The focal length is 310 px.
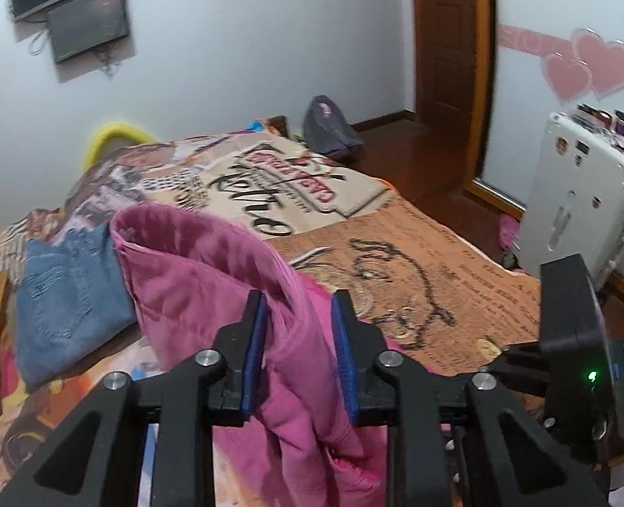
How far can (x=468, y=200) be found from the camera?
4.669 ft

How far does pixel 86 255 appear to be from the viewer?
403 mm

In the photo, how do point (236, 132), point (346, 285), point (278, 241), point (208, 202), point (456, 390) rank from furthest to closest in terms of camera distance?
point (236, 132) → point (208, 202) → point (278, 241) → point (346, 285) → point (456, 390)

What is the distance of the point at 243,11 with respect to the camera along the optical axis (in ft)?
4.007

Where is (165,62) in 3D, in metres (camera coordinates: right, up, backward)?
(-0.719, 0.920, -1.175)

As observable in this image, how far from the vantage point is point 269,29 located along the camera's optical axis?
1354 millimetres

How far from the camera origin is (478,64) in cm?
97.5

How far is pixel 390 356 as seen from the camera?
0.253ft

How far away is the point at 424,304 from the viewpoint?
1.143ft

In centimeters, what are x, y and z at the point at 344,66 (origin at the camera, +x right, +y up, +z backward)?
(22.4, 121.4, -175.0)

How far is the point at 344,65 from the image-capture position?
5.727 ft

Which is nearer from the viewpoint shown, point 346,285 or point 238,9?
point 346,285

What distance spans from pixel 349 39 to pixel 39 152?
1.950m

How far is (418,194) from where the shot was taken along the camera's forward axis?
150.4 cm

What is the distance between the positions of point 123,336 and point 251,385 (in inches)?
15.35

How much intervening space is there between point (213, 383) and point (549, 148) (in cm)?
101.9

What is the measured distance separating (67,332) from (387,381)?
0.424 meters

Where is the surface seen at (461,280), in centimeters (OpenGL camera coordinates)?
(20.6, -4.1, -39.2)

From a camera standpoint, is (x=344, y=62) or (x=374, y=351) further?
(x=344, y=62)

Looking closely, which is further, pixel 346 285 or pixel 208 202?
pixel 208 202

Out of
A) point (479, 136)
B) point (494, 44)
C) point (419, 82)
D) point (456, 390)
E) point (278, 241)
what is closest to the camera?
point (456, 390)

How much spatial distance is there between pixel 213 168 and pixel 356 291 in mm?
467

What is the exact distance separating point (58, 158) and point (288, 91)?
136.2 cm
